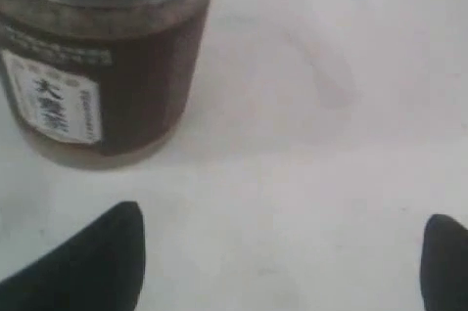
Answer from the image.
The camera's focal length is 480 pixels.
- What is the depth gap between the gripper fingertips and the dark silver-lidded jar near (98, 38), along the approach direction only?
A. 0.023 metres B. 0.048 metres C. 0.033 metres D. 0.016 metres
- C
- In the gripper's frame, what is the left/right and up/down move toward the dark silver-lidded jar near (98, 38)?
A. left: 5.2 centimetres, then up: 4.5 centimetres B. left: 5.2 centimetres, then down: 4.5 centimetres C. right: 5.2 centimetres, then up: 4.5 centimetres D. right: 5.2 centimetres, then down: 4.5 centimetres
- A
